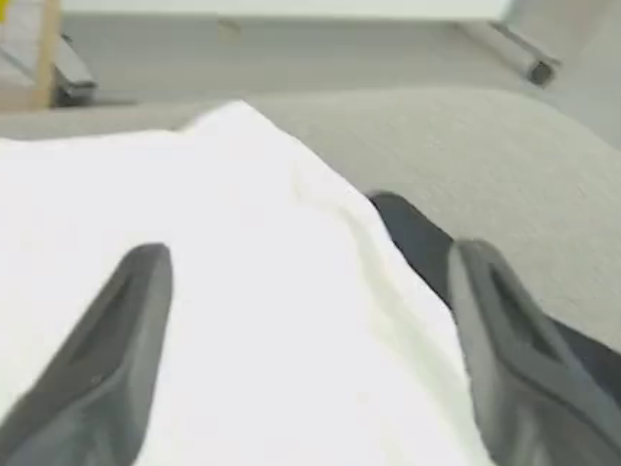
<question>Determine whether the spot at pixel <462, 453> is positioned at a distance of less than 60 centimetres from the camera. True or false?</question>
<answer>True.</answer>
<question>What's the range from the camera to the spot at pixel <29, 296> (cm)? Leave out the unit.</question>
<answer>27.8</answer>
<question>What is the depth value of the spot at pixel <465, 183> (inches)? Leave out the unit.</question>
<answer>18.7</answer>
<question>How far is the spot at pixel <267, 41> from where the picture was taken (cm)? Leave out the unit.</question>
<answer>141.4</answer>
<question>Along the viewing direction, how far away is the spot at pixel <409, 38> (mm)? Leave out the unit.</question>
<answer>1607</answer>
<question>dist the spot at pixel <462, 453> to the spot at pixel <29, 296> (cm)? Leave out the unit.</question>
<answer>18.4</answer>
